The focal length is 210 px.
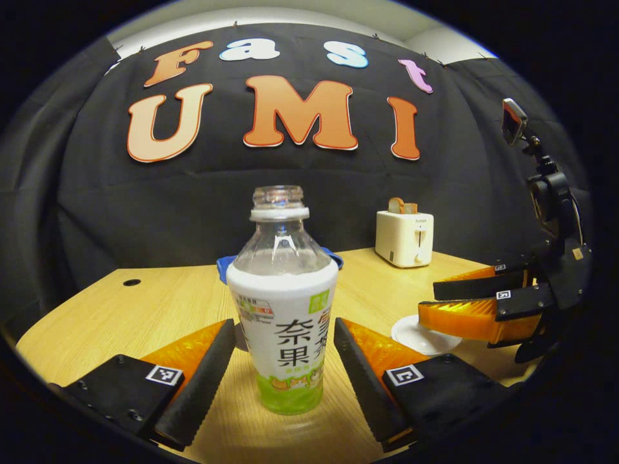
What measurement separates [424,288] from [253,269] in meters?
0.41

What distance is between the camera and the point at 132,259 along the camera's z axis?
0.47 m

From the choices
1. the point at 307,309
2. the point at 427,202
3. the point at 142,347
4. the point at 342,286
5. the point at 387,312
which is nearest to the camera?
the point at 307,309

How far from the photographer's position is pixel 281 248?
98 mm

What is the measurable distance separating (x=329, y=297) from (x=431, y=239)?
516 mm

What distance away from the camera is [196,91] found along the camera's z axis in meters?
0.40

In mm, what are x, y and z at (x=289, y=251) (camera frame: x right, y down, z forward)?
(-9, 10, 99)

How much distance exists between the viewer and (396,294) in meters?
0.36

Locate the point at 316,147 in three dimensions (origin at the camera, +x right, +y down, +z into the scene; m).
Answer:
(0.025, -0.266, 0.534)

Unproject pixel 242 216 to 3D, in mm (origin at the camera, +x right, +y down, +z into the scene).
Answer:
(-180, -49, 536)

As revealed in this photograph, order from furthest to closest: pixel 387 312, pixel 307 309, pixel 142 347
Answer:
pixel 387 312, pixel 142 347, pixel 307 309

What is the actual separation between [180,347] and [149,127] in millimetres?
654

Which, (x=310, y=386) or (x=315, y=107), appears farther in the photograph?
(x=315, y=107)

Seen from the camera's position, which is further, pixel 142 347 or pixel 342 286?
pixel 342 286

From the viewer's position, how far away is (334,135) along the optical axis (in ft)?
1.77

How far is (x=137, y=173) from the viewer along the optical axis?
1.363 ft

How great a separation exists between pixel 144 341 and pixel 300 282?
283 millimetres

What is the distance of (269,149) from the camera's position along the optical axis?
503mm

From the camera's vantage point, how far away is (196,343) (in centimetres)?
9.1

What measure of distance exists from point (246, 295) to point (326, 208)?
51.5 centimetres

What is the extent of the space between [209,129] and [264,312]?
1.847 feet

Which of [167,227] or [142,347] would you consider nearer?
[142,347]

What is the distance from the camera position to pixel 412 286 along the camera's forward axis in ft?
1.27
